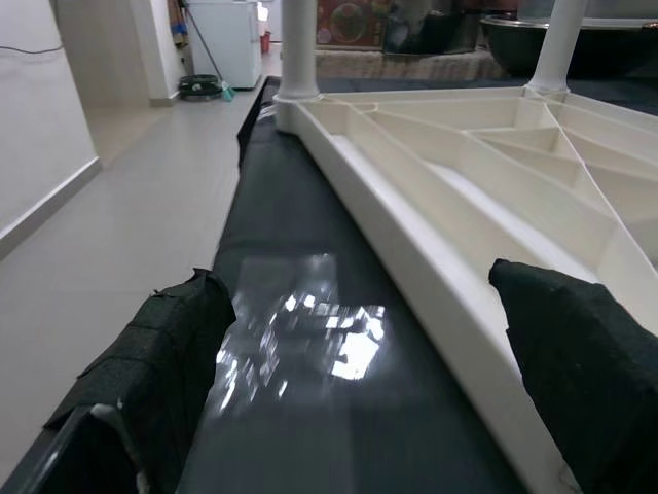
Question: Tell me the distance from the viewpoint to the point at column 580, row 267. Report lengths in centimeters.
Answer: 22.3

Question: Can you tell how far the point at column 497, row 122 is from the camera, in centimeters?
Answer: 45.7

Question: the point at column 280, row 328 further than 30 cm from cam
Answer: No.

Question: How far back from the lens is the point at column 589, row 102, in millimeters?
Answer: 463

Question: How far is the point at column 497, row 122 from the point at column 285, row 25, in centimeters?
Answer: 24.4

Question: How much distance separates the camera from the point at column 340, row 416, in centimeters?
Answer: 15.2

